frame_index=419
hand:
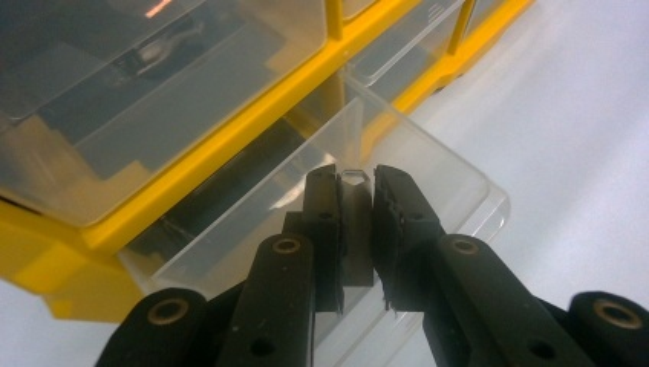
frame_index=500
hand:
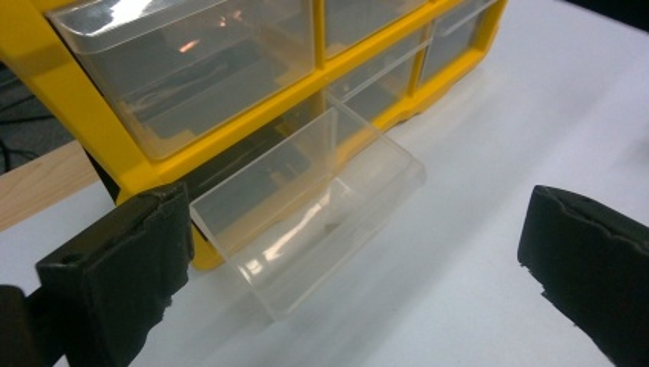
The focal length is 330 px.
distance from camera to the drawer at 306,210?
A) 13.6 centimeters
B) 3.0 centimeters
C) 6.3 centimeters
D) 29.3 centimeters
D
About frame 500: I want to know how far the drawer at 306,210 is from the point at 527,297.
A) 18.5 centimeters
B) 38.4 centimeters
A
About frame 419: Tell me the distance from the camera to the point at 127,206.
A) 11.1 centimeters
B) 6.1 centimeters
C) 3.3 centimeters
A
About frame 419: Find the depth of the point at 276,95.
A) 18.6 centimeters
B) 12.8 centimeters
B
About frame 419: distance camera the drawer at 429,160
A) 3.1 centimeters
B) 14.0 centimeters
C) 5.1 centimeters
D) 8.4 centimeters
B
